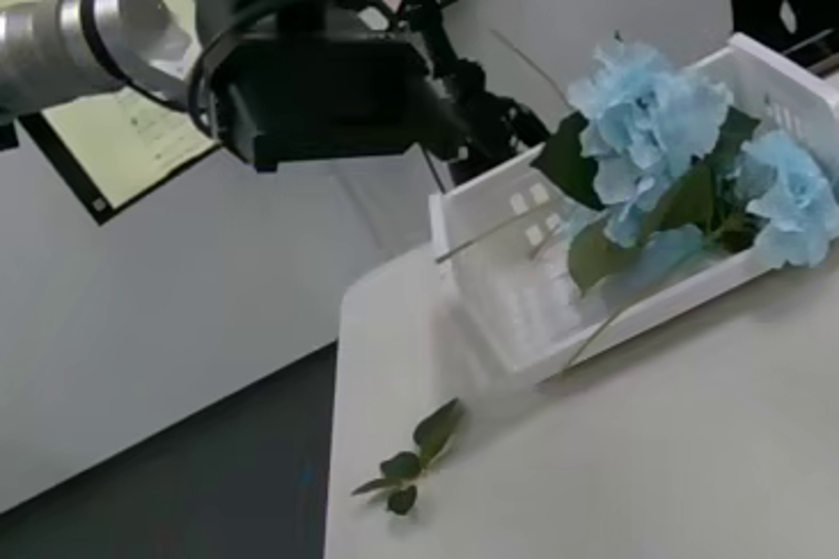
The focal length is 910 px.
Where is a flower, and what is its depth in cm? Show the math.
Pixel: (801, 216)
Endpoints: (753, 212), (831, 187)
Apparent size = sqrt((831 - 753)**2 + (212 - 187)**2) = 82 px
Actual size ~ 6.5 cm
Depth = focal length * actual size / apparent size = 910 * 6.5 / 82 = 72.1 cm
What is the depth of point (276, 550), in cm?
208.9
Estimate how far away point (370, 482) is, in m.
0.809
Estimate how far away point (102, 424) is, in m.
2.625
